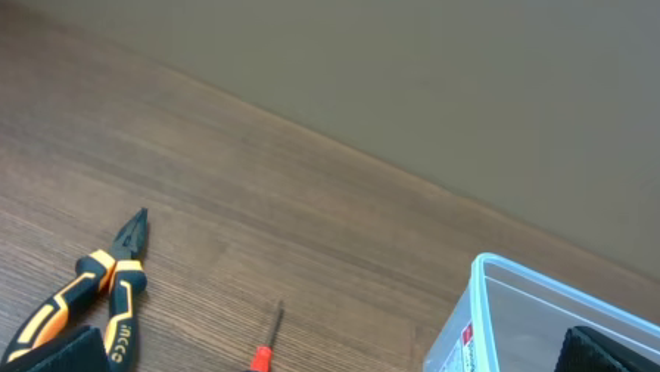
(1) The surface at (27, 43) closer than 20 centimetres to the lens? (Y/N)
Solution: N
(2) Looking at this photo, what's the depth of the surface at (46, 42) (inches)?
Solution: Somewhere near 22.1 inches.
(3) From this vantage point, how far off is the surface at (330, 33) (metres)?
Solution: 0.581 metres, roughly.
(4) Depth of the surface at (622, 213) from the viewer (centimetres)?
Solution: It's 61.7 centimetres away.
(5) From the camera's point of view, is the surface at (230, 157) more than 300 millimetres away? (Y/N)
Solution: Y
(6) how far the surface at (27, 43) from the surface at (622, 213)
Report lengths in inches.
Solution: Somewhere around 29.8 inches.
